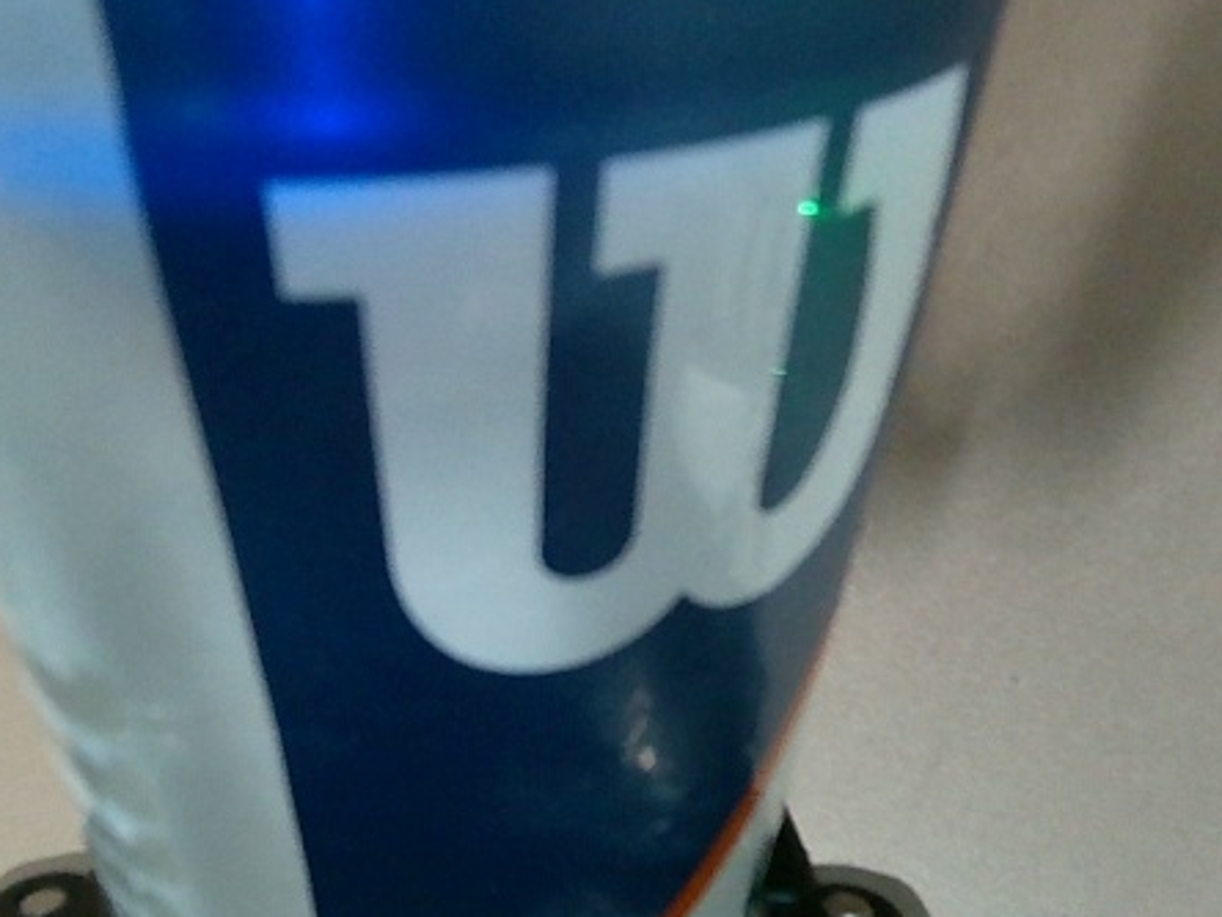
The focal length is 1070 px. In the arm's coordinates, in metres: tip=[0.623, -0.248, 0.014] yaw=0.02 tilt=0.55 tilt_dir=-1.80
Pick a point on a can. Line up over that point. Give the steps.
Can: at (483, 444)
Going straight down, the gripper lands at: (502, 707)
Offset right in the picture: about 0.017 m
Offset up in the picture: about 0.117 m
Picture right, in the arm's axes = (cos(yaw), sin(yaw)) = (cos(0.02), sin(0.02)) = (1.000, 0.020)
Picture up, in the arm's axes = (-sin(yaw), cos(yaw)) = (-0.020, 1.000)
Move = offset right * picture right + offset up * picture up = 0.017 * (1.000, 0.020) + 0.117 * (-0.020, 1.000) = (0.015, 0.117) m
New position = tip + move = (0.623, -0.248) + (0.015, 0.117) = (0.638, -0.131) m
Distance to move = sqrt(0.015^2 + 0.117^2) = 0.118 m
Lined up to begin with (within 0.02 m)? 0.118 >= 0.02, so no
